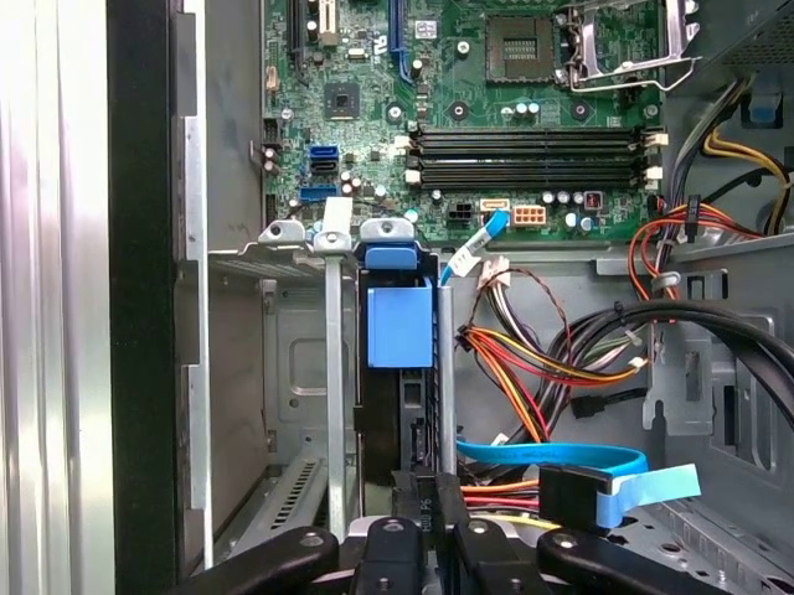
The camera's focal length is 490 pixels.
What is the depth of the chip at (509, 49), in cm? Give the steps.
True size ≈ 4.1 cm
Endpoints: (486, 49), (553, 49)
Size in pixels = 553 − 486 = 67 px
Distance = focal length × true size / size in pixels = 490 × 4.1 / 67 = 30.0 cm
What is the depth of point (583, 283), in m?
0.312
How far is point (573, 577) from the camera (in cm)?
9.8
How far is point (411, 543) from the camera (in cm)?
10.4
